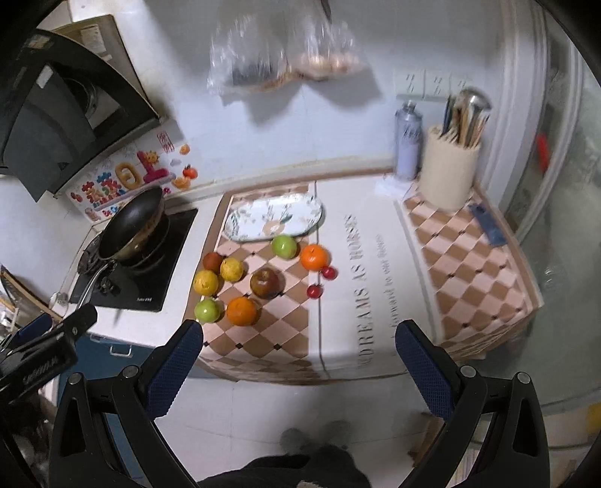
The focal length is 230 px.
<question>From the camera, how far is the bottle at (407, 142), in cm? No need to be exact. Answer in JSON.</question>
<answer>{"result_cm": 55}</answer>
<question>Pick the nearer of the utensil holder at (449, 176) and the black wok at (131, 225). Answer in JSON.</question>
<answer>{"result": "utensil holder"}</answer>
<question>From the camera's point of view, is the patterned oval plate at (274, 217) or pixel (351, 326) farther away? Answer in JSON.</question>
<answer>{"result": "patterned oval plate at (274, 217)"}</answer>
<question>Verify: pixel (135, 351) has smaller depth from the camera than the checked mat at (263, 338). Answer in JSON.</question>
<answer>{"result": false}</answer>
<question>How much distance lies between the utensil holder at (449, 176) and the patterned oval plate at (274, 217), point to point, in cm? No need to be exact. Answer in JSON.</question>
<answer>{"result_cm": 49}</answer>
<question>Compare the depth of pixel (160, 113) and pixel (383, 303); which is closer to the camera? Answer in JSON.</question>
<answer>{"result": "pixel (383, 303)"}</answer>
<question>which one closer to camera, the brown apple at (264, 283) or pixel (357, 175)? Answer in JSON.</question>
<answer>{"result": "brown apple at (264, 283)"}</answer>
